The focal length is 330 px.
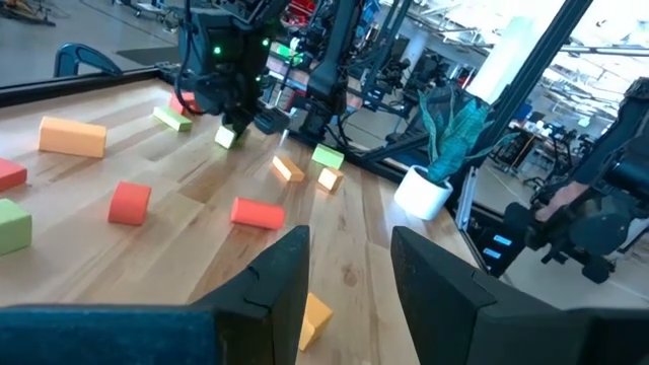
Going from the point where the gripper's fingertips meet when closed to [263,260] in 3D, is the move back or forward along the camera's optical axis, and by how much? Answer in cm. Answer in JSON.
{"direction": "back", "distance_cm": 3.1}

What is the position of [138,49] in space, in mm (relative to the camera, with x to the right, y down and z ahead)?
(-2227, -1612, 3849)

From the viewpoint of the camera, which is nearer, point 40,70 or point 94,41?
point 40,70

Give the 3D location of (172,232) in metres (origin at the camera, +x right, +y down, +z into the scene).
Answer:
(-0.162, 0.050, 0.344)

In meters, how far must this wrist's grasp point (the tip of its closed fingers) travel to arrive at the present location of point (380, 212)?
0.508

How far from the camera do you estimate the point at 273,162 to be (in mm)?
592

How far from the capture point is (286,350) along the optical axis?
69 millimetres

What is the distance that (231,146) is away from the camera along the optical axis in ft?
1.896

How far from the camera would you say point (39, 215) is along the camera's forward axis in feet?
0.962

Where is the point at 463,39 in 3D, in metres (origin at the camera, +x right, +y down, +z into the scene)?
(1.586, -1.691, 3.767)

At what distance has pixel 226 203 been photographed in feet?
1.409

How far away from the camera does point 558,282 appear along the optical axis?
9.976 ft

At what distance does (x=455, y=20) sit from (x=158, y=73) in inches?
153.04

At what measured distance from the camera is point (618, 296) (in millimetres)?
3309

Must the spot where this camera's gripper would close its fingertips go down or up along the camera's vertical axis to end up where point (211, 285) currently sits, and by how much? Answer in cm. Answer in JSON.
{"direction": "down", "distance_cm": 7.5}

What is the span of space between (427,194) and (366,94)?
4.924ft

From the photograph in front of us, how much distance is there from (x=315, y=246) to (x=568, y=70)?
5490mm

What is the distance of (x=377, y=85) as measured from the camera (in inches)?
99.05

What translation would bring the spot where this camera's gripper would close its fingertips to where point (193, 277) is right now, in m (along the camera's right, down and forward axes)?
(-0.135, 0.067, 0.196)

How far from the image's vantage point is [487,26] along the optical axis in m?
3.675

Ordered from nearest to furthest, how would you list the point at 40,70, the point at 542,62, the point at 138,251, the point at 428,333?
the point at 428,333 → the point at 138,251 → the point at 542,62 → the point at 40,70

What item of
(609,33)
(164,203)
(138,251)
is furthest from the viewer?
(609,33)

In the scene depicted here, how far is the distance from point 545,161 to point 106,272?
203.24 inches

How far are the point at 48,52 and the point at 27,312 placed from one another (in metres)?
3.860

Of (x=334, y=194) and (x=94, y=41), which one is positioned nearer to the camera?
(x=334, y=194)

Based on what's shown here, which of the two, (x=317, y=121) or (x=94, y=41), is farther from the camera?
(x=94, y=41)

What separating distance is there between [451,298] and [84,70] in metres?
0.720
